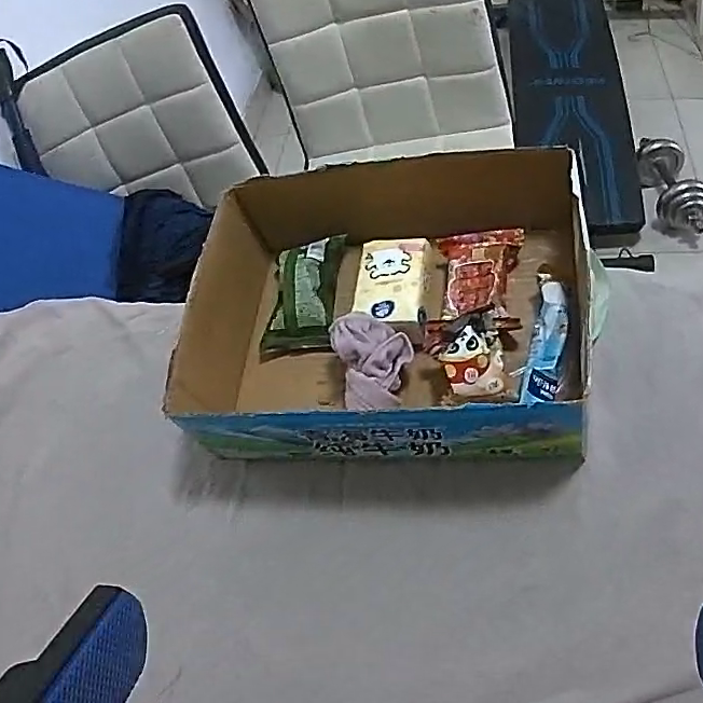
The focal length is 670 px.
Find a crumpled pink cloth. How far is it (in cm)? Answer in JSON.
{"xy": [373, 361], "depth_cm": 53.1}
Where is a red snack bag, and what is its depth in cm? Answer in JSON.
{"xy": [476, 275], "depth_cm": 56.7}
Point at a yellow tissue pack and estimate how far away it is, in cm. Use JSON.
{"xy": [393, 280], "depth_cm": 57.7}
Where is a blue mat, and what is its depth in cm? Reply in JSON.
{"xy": [4, 232], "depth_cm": 87.1}
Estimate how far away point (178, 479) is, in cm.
58.3
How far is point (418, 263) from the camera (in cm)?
58.0
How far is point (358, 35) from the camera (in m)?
0.982
